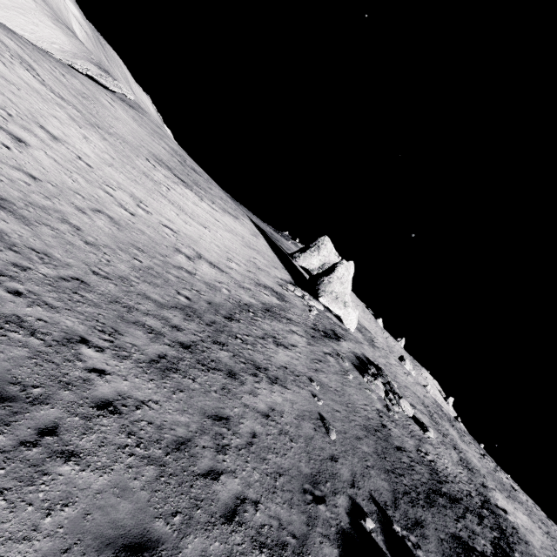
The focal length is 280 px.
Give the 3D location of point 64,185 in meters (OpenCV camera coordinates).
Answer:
(-10.45, -4.53, 13.62)

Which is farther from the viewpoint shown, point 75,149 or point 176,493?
point 75,149

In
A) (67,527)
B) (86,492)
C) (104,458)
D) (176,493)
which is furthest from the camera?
(176,493)

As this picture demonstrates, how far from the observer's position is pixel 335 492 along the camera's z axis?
32.2ft

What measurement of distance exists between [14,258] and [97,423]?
6.01 meters

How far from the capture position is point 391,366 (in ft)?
103

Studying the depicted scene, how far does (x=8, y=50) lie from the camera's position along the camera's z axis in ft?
59.7

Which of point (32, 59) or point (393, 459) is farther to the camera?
point (32, 59)

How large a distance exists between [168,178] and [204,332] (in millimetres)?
18876

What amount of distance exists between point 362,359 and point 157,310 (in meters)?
18.6

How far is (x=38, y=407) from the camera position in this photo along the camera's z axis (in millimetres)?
5902

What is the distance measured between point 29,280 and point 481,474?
29.6 m

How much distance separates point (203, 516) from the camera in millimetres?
6395

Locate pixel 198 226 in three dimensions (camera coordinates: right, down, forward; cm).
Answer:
(-658, -428, 2300)

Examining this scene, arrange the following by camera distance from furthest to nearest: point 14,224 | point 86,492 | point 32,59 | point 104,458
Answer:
point 32,59 → point 14,224 → point 104,458 → point 86,492

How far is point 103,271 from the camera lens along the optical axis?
1130 centimetres

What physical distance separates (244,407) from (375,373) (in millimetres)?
15111

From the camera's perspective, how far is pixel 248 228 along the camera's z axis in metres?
35.6

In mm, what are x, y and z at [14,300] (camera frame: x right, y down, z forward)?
(-7191, 604, 7582)

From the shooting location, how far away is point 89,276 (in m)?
10.5

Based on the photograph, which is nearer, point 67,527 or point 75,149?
point 67,527

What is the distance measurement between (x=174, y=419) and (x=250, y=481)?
111 inches

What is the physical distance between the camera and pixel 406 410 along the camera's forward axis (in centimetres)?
2009
